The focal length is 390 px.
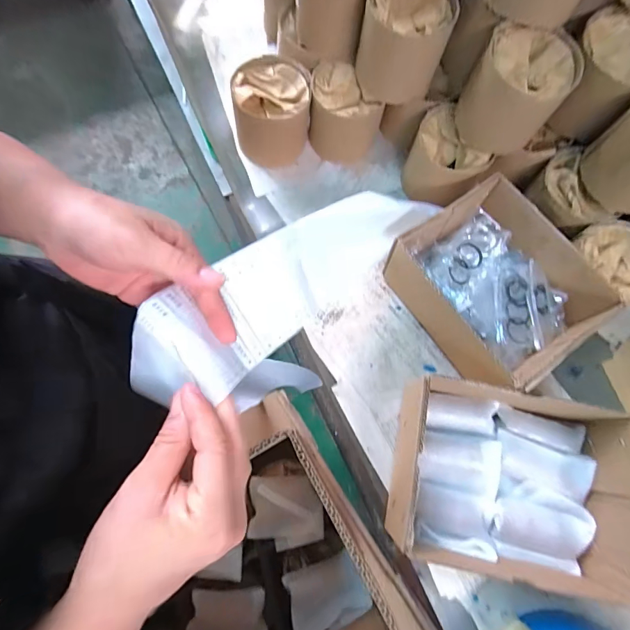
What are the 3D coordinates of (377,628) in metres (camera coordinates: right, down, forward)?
(0.065, 0.322, 0.396)

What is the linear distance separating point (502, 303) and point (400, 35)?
0.289 metres

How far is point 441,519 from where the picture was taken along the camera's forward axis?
378 mm

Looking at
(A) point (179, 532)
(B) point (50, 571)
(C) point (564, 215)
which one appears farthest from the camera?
(C) point (564, 215)

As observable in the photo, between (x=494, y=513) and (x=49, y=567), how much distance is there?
1.218 feet

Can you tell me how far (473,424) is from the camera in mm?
401

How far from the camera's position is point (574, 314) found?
42.1 centimetres

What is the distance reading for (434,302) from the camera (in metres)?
0.434

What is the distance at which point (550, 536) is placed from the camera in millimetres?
368

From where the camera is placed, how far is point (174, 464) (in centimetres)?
22.1

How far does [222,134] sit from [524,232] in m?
0.400

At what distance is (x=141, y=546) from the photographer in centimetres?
19.5

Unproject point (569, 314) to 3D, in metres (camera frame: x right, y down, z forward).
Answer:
(0.280, 0.000, 0.426)

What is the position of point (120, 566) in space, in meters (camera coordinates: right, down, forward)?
(-0.098, 0.126, 0.194)

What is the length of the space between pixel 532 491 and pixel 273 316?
1.027ft

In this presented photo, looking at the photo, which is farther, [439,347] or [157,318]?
[439,347]

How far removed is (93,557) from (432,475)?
308 mm

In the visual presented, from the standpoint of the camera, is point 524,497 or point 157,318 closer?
point 157,318

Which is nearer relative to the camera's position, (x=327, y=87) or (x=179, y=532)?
(x=179, y=532)

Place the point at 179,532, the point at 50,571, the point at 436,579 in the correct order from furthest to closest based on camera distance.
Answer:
1. the point at 436,579
2. the point at 50,571
3. the point at 179,532

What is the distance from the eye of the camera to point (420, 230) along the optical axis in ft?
1.285

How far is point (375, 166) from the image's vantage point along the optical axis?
51.8 centimetres

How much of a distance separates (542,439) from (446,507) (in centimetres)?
12.2
